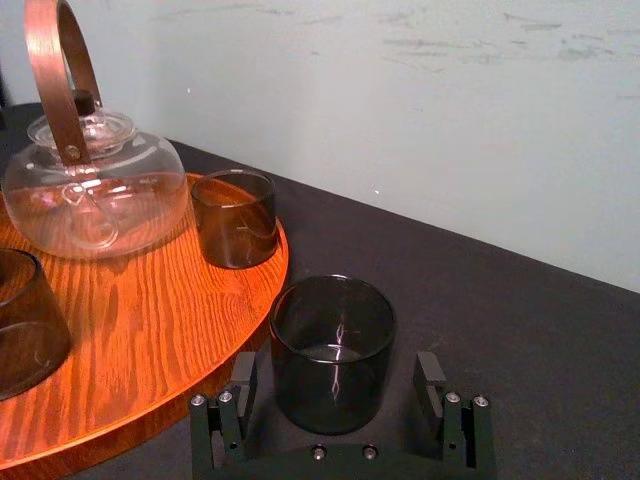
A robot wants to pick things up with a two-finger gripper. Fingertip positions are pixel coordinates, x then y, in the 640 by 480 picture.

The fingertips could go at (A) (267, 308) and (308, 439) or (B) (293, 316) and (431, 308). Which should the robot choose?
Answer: A

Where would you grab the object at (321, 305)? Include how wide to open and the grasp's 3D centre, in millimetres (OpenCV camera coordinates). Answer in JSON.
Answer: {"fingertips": [[251, 347], [409, 359]], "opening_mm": 87, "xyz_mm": [4, 59, 216]}

